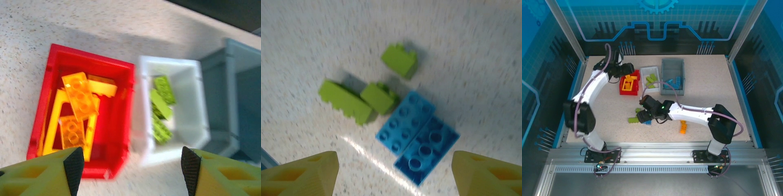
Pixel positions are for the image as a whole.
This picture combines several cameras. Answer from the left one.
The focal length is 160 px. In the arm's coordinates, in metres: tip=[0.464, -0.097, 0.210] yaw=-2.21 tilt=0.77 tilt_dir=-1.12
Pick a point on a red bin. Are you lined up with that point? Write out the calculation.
Red bin: pixel (40, 114)
Spot straight below the gripper: (89, 139)
Error right in the image ≈ -0.064 m
Error up in the image ≈ 0.032 m
Image right, in the arm's axes = (cos(yaw), sin(yaw)) = (cos(-2.21), sin(-2.21)) = (-0.597, -0.803)
Image up, in the arm's axes = (-sin(yaw), cos(yaw)) = (0.803, -0.597)
Move = error right * image right + error up * image up = -0.064 * (-0.597, -0.803) + 0.032 * (0.803, -0.597) = (0.064, 0.032) m
Target = tip + move = (0.464, -0.097) + (0.064, 0.032) = (0.528, -0.065) m
Length of the move = sqrt(0.064^2 + 0.032^2) = 0.072 m
Lined up (within 0.02 m)? 0.072 >= 0.02, so no
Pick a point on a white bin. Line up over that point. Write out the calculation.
White bin: pixel (140, 122)
Spot straight below the gripper: (89, 139)
Error right in the image ≈ 0.075 m
Error up in the image ≈ 0.026 m
Image right, in the arm's axes = (cos(yaw), sin(yaw)) = (cos(-2.21), sin(-2.21)) = (-0.597, -0.803)
Image up, in the arm's axes = (-sin(yaw), cos(yaw)) = (0.803, -0.597)
Move = error right * image right + error up * image up = 0.075 * (-0.597, -0.803) + 0.026 * (0.803, -0.597) = (-0.024, -0.076) m
Target = tip + move = (0.464, -0.097) + (-0.024, -0.076) = (0.440, -0.173) m
Length of the move = sqrt((-0.024)^2 + (-0.076)^2) = 0.080 m
Lined up to begin with (within 0.02 m)? 0.080 >= 0.02, so no
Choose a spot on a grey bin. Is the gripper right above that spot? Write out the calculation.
Grey bin: pixel (220, 81)
Spot straight below the gripper: (89, 139)
Error right in the image ≈ 0.213 m
Error up in the image ≈ 0.099 m
Image right, in the arm's axes = (cos(yaw), sin(yaw)) = (cos(-2.21), sin(-2.21)) = (-0.597, -0.803)
Image up, in the arm's axes = (-sin(yaw), cos(yaw)) = (0.803, -0.597)
Move = error right * image right + error up * image up = 0.213 * (-0.597, -0.803) + 0.099 * (0.803, -0.597) = (-0.048, -0.230) m
Target = tip + move = (0.464, -0.097) + (-0.048, -0.230) = (0.416, -0.327) m
Length of the move = sqrt((-0.048)^2 + (-0.230)^2) = 0.235 m
Lined up (within 0.02 m)? 0.235 >= 0.02, so no
